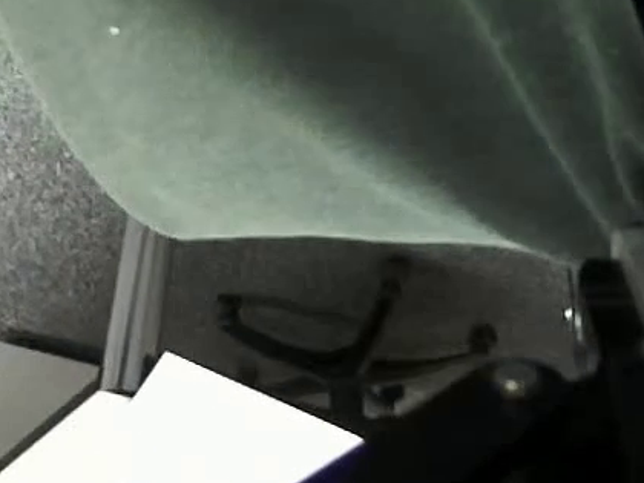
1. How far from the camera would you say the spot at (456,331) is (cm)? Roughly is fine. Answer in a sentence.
Looking through the camera, the spot at (456,331) is about 236 cm away.
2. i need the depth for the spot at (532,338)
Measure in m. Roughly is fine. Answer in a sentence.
From the lens, the spot at (532,338) is about 2.38 m away.
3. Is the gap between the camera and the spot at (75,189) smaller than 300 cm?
Yep
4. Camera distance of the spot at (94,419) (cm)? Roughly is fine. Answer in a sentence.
The z-distance from the camera to the spot at (94,419) is 100 cm.
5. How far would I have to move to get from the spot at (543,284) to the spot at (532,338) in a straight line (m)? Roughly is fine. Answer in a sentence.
Between the spot at (543,284) and the spot at (532,338), the distance is 0.23 m.
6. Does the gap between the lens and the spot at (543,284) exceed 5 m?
Nope
